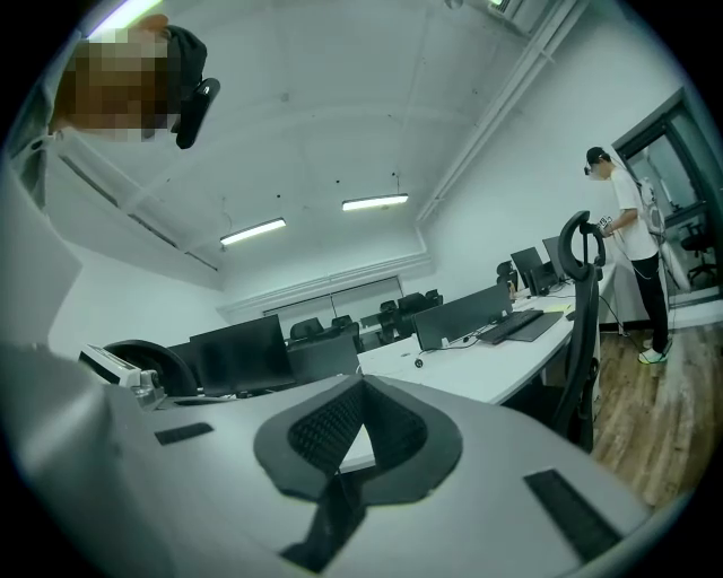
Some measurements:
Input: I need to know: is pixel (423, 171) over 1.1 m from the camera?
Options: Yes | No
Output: Yes
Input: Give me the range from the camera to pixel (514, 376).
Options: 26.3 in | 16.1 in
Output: 16.1 in
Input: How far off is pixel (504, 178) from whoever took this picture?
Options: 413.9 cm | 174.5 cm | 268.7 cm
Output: 174.5 cm
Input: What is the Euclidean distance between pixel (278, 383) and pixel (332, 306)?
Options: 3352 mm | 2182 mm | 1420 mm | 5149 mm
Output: 3352 mm
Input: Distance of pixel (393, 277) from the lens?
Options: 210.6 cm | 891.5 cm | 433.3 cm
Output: 433.3 cm
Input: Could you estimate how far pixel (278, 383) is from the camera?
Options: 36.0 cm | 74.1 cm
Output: 74.1 cm
